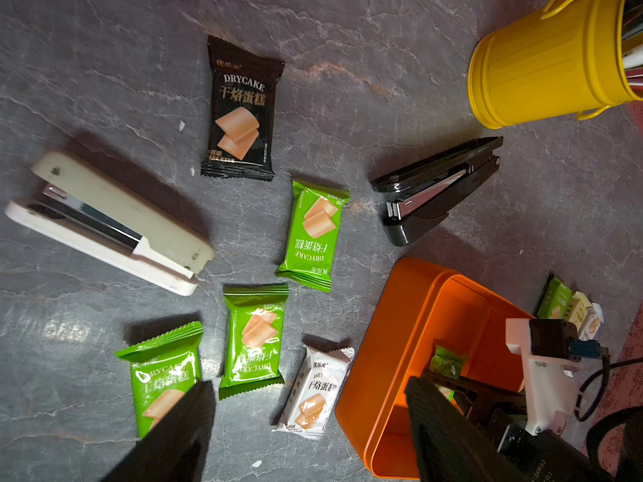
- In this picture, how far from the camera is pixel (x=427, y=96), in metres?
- 0.271 m
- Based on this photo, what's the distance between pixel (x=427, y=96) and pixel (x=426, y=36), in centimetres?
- 5.0 cm
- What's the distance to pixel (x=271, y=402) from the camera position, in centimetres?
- 24.9 cm
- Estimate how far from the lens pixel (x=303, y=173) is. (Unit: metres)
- 0.228 m
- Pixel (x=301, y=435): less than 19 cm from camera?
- No
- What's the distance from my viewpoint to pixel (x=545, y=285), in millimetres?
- 423 mm
